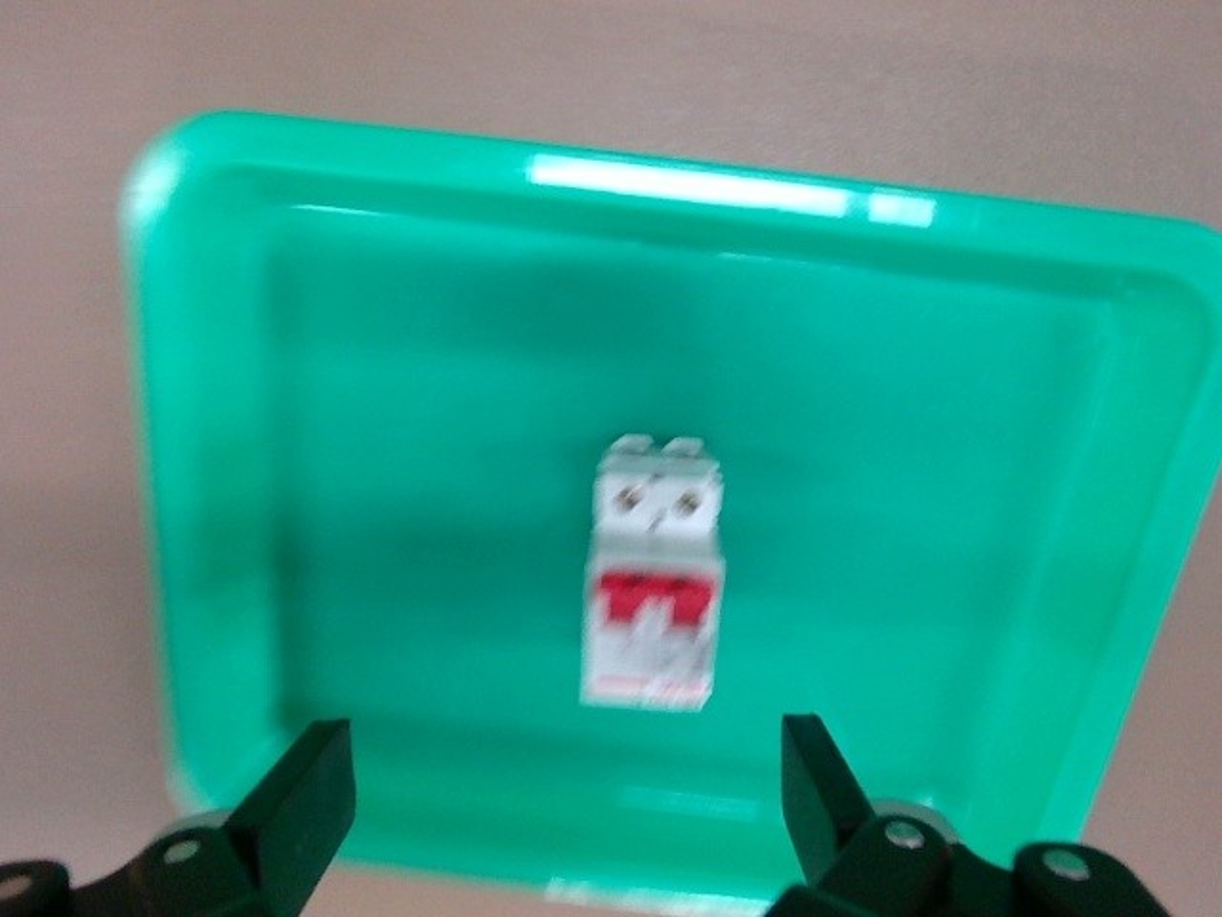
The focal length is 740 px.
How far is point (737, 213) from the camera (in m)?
0.21
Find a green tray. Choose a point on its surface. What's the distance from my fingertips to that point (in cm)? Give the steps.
Where the fingertips would meet: pixel (566, 730), depth ≈ 16.4 cm
Green tray: pixel (951, 396), depth ≈ 24.8 cm
Forward = object depth − fingertip depth = 24.8 − 16.4 = 8.4 cm
Right of the fingertips ≈ 12.4 cm
Down from the fingertips ≈ -8.2 cm
Distance = √(forward² + right² + down²) = √(8.4² + 12.4² + (-8.2)²) = 17.1 cm
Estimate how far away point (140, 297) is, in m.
0.22
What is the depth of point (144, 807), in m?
0.32
